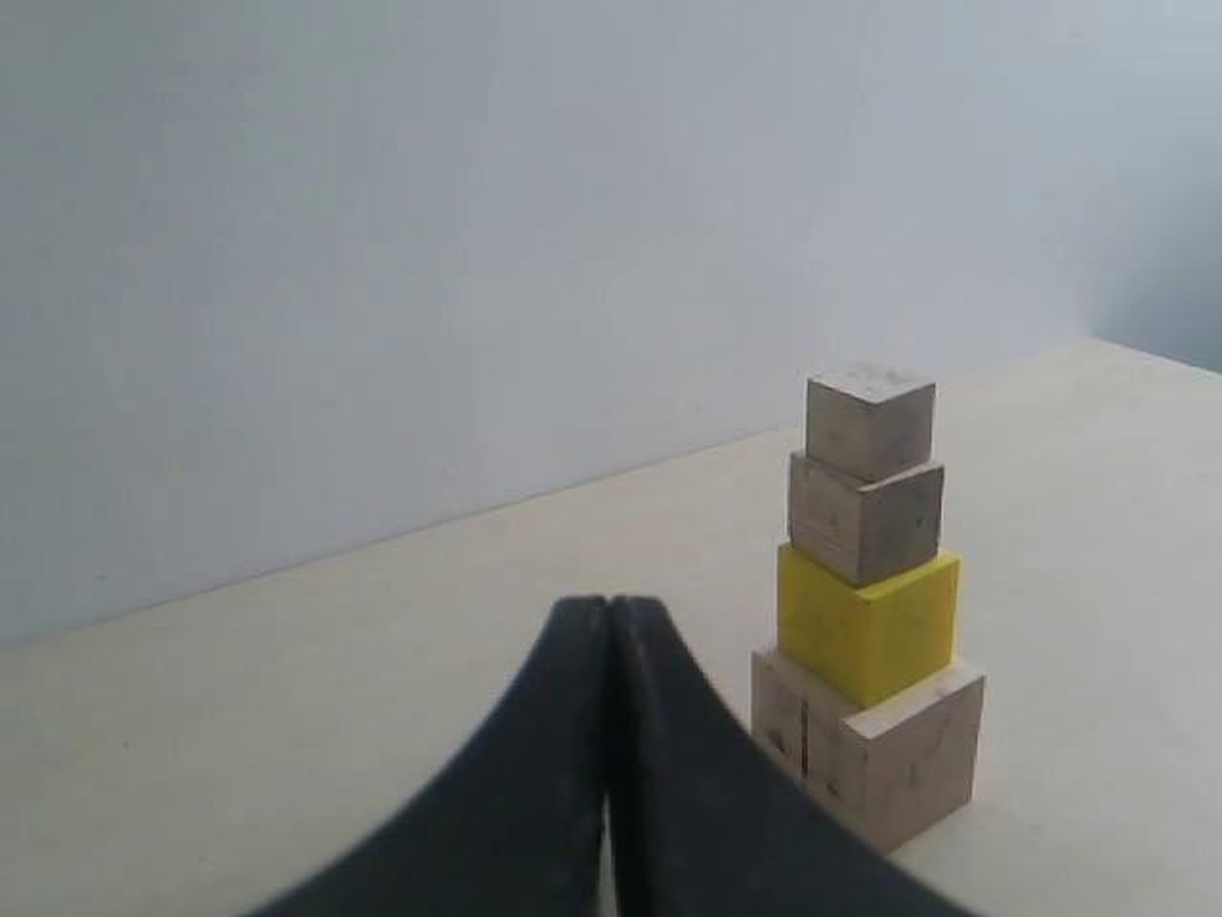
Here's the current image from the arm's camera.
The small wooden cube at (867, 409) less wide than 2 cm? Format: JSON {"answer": false}
